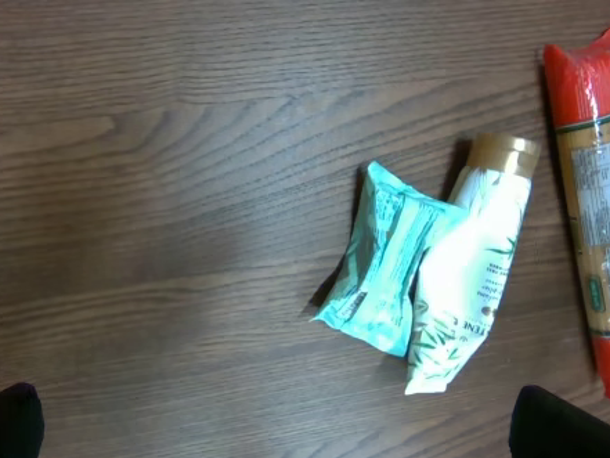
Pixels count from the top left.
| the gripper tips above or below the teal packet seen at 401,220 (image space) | Below |
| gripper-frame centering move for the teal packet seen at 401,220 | Right by 9 cm; down by 5 cm |
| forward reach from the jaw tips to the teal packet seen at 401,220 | 23 cm |
